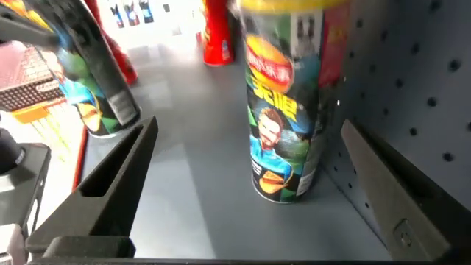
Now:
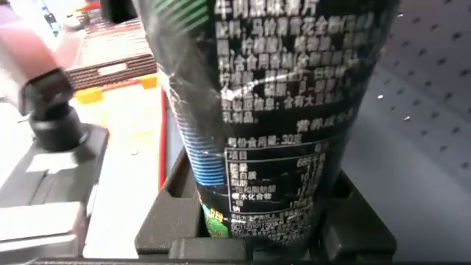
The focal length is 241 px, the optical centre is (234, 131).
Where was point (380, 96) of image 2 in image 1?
hidden
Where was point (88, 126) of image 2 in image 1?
[25, 146]
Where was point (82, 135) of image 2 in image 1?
[17, 155]
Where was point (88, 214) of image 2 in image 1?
[26, 233]
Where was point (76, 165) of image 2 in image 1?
[11, 187]
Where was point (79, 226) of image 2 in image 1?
[15, 247]
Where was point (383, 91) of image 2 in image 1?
hidden
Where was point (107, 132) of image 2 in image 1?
[48, 149]
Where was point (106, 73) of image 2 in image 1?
[43, 90]
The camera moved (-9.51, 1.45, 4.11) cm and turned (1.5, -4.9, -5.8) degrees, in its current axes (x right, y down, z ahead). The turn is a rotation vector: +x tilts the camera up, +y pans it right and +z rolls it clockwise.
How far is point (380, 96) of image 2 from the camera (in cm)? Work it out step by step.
In image 1: hidden, so can't triangulate
Estimated depth ≈ 33.5 cm
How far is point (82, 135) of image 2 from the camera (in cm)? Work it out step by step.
In image 1: (17, 155)
Lens distortion: small
Without the rotation = (17, 155) rotated by (-1.5, 4.9, 5.8) degrees = (50, 140)
Shift in x = 50 - 82 = -32 px
Pixels from centre = 50 - 234 = -184 px
Depth = (focal length · move right - pixels from centre · move ahead) / shift = (241 · (-9.51) - (-184) · 4.11) / (-32) = (-2291.91 - (-756.24)) / (-32) = -1535.67 / (-32) = 48.0 cm
